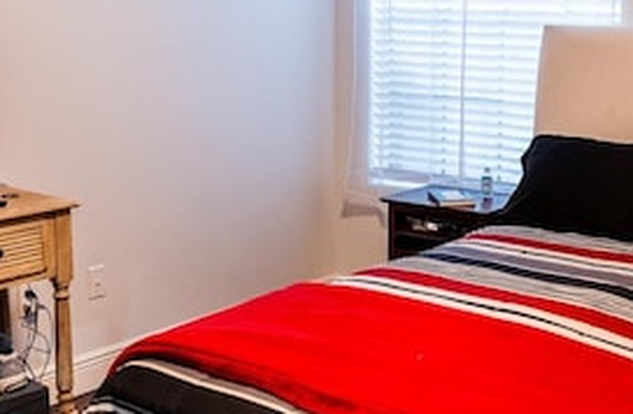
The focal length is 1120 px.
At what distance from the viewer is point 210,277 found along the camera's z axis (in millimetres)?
4586

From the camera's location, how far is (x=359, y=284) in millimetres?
2960

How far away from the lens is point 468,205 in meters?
4.23

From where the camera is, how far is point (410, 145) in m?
4.78

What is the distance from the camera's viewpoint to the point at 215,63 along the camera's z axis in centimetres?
443

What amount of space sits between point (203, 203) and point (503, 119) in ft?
4.06

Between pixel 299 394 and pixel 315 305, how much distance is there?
556 millimetres

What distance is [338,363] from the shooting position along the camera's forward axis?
7.68 feet

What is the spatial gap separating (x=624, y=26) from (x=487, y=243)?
1114 millimetres

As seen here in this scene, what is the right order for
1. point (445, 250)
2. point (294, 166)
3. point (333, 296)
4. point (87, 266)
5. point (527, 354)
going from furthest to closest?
1. point (294, 166)
2. point (87, 266)
3. point (445, 250)
4. point (333, 296)
5. point (527, 354)

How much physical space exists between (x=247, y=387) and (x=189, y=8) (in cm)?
229

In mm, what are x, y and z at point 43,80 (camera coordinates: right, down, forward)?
(-878, -410, 3829)

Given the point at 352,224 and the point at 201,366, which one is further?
the point at 352,224

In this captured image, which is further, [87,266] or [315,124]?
[315,124]

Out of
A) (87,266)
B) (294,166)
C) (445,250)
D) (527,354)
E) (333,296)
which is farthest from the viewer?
(294,166)

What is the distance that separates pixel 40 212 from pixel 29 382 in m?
0.53

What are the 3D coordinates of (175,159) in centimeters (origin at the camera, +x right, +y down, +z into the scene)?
(-52, -18, 434)

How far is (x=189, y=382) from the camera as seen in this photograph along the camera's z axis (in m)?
2.38

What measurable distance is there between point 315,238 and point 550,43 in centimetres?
149

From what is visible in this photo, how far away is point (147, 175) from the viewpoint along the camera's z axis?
4239 millimetres

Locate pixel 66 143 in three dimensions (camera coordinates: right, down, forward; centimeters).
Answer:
(-83, -21, 393)

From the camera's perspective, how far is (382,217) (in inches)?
193

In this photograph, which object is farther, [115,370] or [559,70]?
[559,70]
